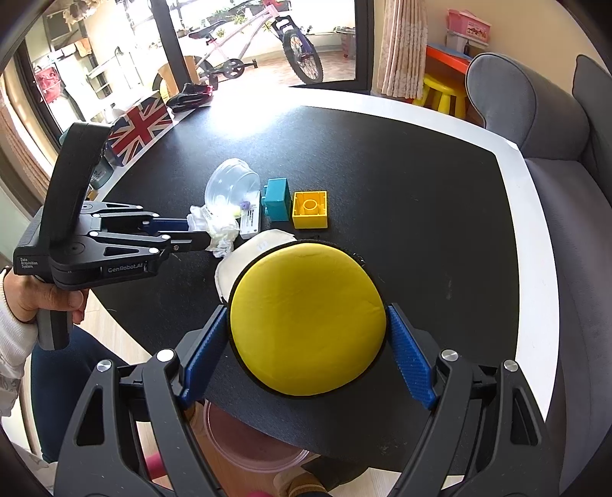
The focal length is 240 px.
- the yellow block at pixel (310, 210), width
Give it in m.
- I'd estimate 0.033 m.
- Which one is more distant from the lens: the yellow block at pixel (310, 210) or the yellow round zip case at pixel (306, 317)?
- The yellow block is farther.
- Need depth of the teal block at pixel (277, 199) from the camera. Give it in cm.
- Close to 21.4 cm.
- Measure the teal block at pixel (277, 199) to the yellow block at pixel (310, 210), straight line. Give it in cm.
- approx 3.2 cm
